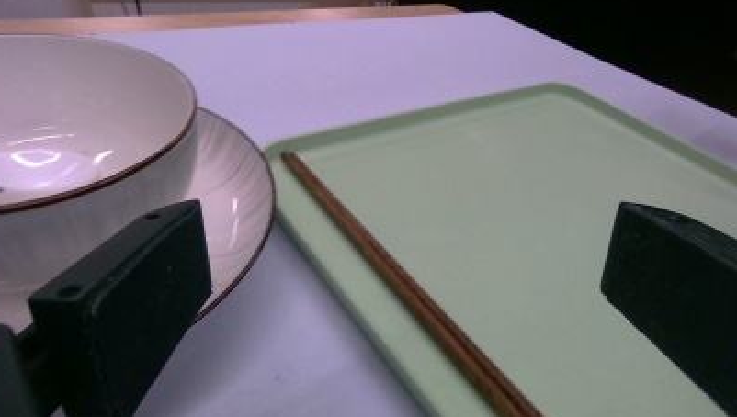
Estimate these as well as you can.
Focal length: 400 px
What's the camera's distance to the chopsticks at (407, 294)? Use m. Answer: 0.189 metres
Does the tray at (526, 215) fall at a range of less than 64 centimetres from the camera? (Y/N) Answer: Y
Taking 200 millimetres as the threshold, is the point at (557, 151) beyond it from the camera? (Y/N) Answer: Y
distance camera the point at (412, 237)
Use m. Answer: 0.224 metres
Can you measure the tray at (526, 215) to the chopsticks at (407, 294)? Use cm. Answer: 11.7 centimetres
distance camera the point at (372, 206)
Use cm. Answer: 23.6 centimetres
